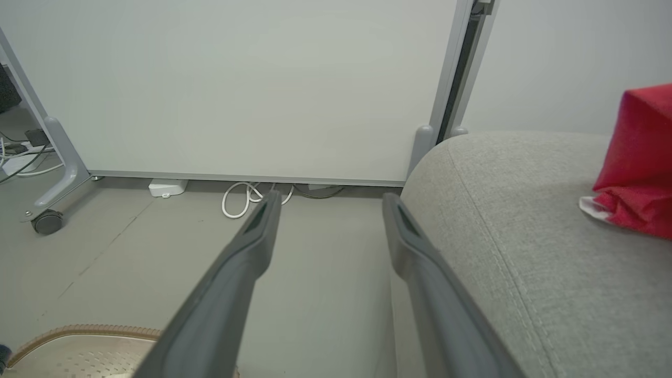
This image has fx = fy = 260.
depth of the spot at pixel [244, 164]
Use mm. 697
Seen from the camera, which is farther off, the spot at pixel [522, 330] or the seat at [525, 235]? seat at [525, 235]
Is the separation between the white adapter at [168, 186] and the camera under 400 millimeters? No.
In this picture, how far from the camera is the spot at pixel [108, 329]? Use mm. 308
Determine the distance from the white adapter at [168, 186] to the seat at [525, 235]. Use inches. 33.7
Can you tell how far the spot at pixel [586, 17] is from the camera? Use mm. 450
